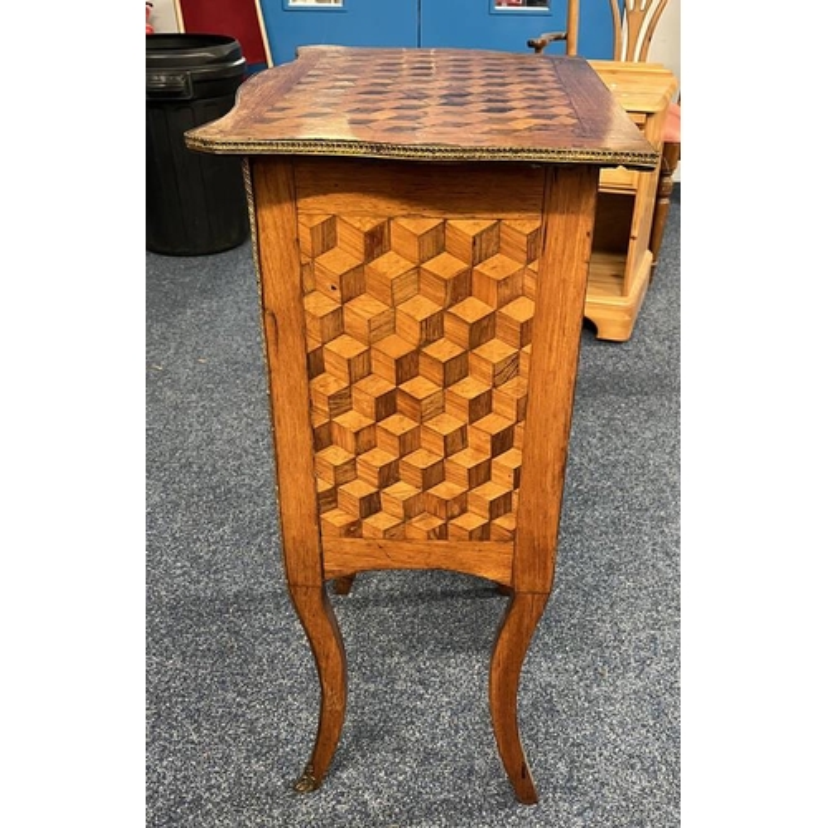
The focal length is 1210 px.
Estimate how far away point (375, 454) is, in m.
1.525
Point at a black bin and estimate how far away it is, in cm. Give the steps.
Pixel: (182, 173)
Opposite edges: (189, 35), (194, 254)
Span in the image = √((194 − 189)² + (254 − 35)²) = 219 px
Physical span ≈ 66.0 cm
Distance = focal length × physical span / span in the image = 1210 × 66.0 / 219 = 364.7 cm
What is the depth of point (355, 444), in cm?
151.7
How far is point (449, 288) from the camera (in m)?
1.403
